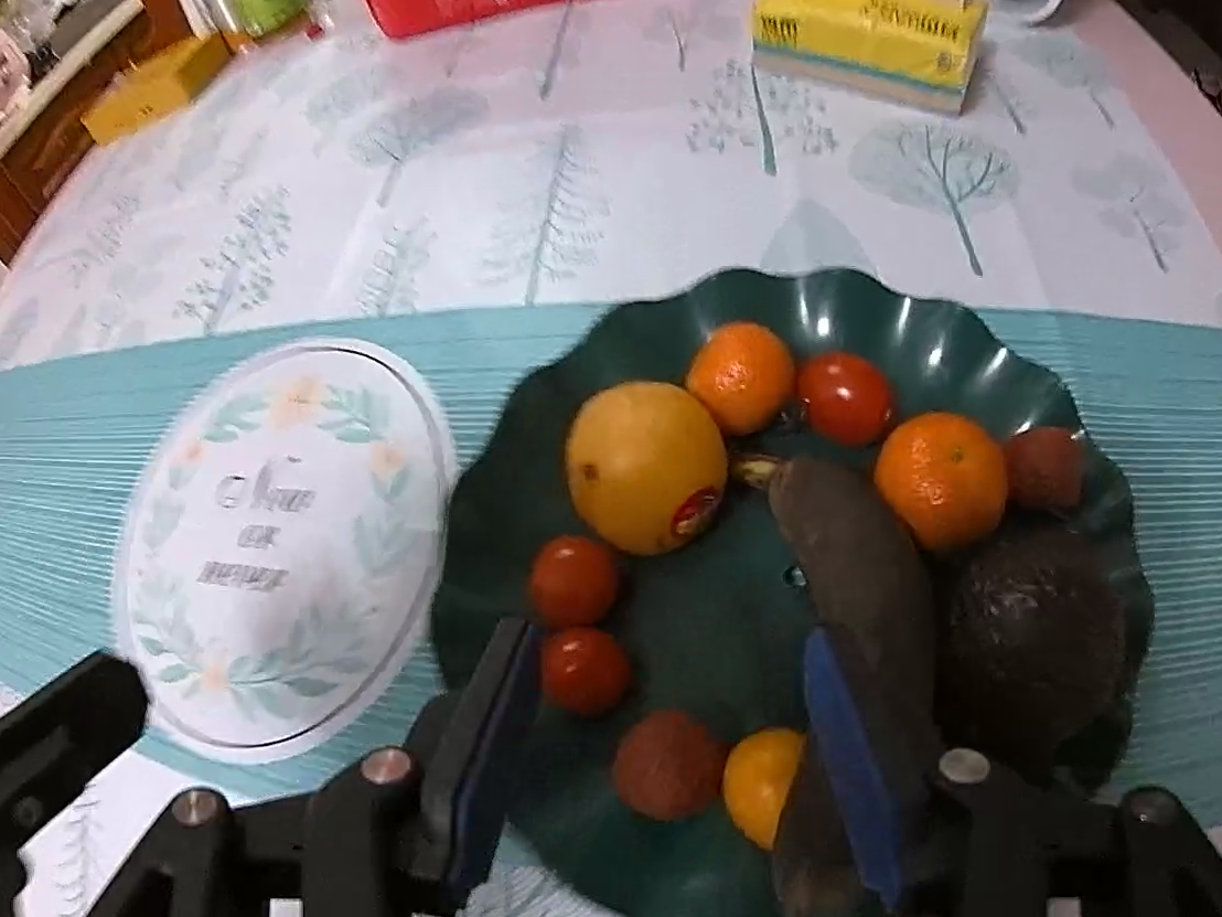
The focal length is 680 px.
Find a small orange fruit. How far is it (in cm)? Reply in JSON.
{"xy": [764, 786], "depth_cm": 16.8}
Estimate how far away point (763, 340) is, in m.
0.23
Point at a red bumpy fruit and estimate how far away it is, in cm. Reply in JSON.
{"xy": [671, 764], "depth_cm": 17.5}
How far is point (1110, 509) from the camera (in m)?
0.20
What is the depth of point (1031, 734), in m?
0.15
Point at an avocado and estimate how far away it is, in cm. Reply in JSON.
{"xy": [1035, 651], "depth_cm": 15.4}
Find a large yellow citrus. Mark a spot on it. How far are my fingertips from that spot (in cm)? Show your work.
Where the fingertips would meet: pixel (678, 646), depth ≈ 12.9 cm
Large yellow citrus: pixel (645, 466), depth ≈ 19.8 cm
Ahead = object depth - fingertip depth = 19.8 - 12.9 = 6.9 cm
Right of the fingertips ≈ -0.9 cm
Down from the fingertips ≈ -3.5 cm
Straight-line distance = √(ahead² + right² + down²) = √(6.9² + (-0.9)² + (-3.5)²) = 7.8 cm
